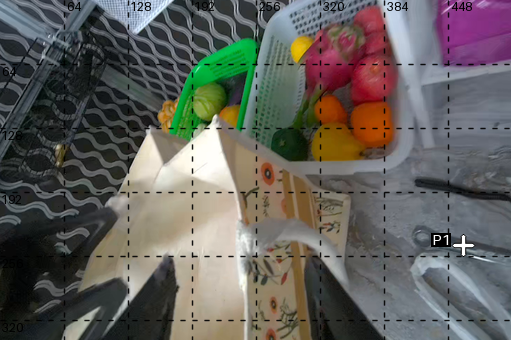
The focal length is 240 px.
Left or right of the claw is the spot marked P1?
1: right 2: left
1
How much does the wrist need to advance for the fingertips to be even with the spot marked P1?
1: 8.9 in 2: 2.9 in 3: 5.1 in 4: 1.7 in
3
